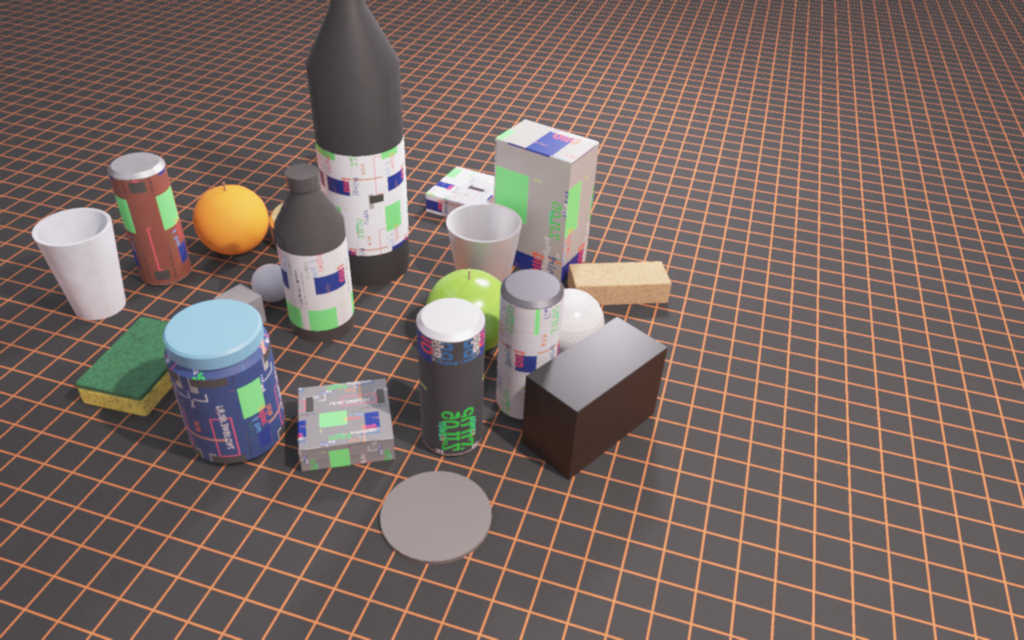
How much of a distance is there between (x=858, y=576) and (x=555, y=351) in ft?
0.952

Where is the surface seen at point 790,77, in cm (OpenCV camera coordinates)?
(49.0, -42.8, 139.8)

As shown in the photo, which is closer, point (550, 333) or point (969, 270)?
point (550, 333)

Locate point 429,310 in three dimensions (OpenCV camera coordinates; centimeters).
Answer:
(-6.5, -0.8, 61.8)

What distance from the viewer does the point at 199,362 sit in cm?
59.0

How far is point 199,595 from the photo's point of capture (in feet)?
1.859

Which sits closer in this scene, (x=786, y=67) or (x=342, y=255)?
(x=342, y=255)

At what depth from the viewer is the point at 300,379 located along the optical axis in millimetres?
746

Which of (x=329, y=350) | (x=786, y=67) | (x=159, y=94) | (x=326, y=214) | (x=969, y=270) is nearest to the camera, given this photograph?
(x=326, y=214)

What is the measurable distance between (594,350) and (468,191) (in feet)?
1.261

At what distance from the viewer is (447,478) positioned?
654 mm

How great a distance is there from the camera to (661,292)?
2.794ft

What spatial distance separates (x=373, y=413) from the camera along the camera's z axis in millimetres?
677

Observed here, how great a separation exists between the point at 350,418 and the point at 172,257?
12.26 inches

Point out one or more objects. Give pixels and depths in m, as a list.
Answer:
- can (150,218): 0.798 m
- block (591,396): 0.627 m

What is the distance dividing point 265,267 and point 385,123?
0.646 ft

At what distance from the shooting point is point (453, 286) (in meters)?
0.744

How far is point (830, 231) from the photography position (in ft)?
3.256
